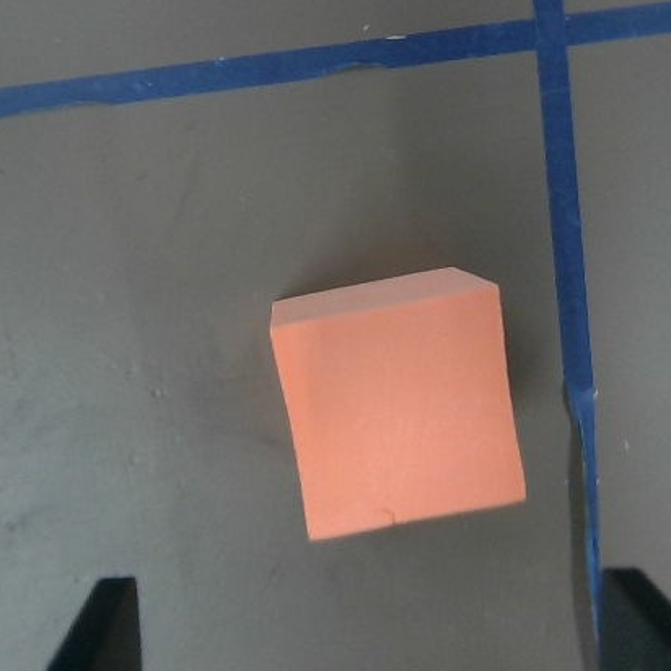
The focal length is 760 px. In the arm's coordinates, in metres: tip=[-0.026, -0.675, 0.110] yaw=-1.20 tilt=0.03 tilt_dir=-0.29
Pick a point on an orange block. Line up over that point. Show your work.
Orange block: pixel (399, 403)
Where the gripper would land: (350, 514)
Error right in the image ≈ 0.014 m
Error up in the image ≈ 0.031 m
Image right, in the arm's axes = (cos(yaw), sin(yaw)) = (cos(-1.20), sin(-1.20)) = (0.362, -0.932)
Image up, in the arm's axes = (-sin(yaw), cos(yaw)) = (0.932, 0.362)
Move = error right × image right + error up × image up = 0.014 × (0.362, -0.932) + 0.031 × (0.932, 0.362) = (0.034, -0.002) m
Goal = tip + move = (-0.026, -0.675) + (0.034, -0.002) = (0.008, -0.677) m
Distance to move = √(0.034² + (-0.002)²) = 0.034 m
Lined up to begin with (within 0.02 m)? 0.034 ≥ 0.02, so no
